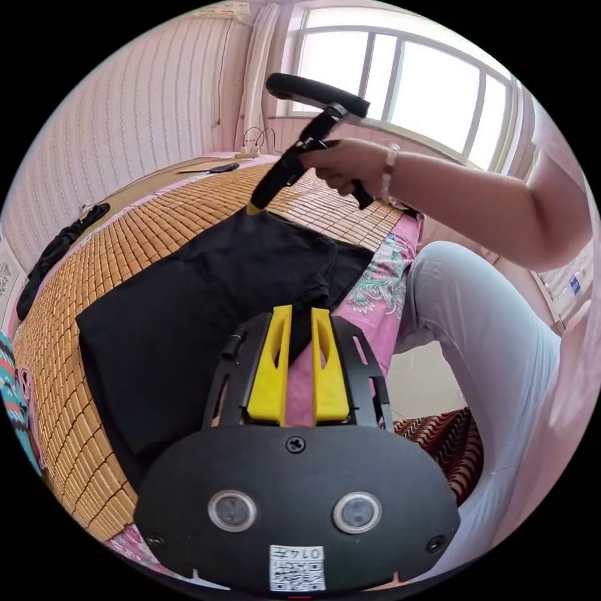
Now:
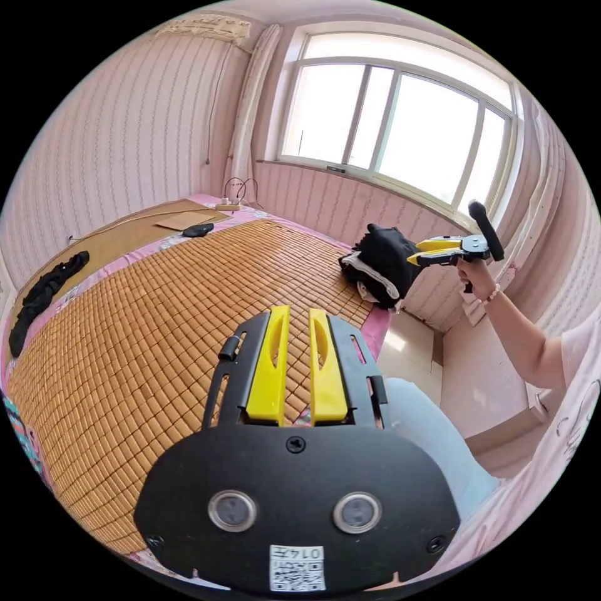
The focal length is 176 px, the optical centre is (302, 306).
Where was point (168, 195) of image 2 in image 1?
[182, 155]
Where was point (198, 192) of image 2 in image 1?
[211, 150]
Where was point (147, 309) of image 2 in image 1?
[188, 210]
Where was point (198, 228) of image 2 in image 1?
[223, 167]
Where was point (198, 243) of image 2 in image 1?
[228, 174]
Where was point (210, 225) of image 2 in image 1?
[235, 164]
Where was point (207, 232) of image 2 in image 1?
[234, 168]
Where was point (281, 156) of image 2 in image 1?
[292, 112]
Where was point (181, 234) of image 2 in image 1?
[207, 172]
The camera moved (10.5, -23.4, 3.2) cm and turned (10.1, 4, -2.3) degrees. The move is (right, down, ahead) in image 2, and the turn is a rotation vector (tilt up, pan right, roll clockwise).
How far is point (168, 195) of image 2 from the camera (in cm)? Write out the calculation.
Same point in image 1: (182, 155)
Lens distortion: too large to triangulate
Depth ≈ 121.8 cm
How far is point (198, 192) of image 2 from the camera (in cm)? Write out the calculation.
Same point in image 1: (211, 150)
Lens distortion: too large to triangulate
Depth ≈ 147.0 cm
